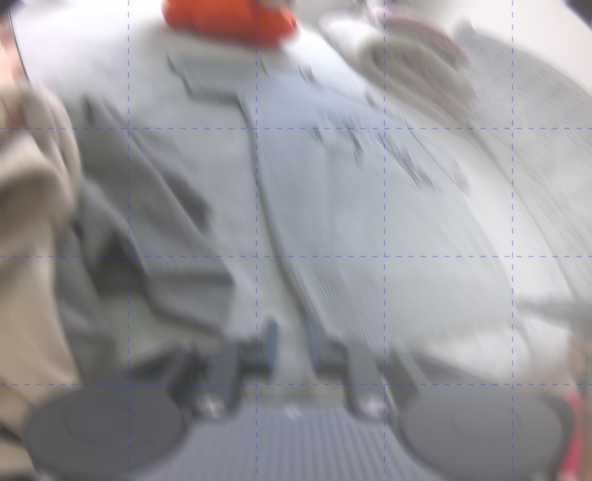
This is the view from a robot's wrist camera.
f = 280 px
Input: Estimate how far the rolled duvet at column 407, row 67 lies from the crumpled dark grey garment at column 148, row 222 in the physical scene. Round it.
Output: 100 cm.
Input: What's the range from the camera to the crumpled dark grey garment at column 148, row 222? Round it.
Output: 14 cm.
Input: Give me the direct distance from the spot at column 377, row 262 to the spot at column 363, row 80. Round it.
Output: 71 cm.
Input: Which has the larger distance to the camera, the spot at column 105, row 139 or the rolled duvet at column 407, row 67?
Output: The rolled duvet at column 407, row 67.
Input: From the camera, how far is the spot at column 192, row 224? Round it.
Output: 16 cm.
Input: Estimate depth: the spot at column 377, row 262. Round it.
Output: 24 cm.
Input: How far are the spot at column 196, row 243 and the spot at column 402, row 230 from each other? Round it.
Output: 22 cm.
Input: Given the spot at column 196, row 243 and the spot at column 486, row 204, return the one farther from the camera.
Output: The spot at column 486, row 204.
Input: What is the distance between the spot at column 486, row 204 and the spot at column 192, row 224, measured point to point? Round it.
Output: 66 cm.
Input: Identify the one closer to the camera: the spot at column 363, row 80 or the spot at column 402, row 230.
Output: The spot at column 402, row 230.
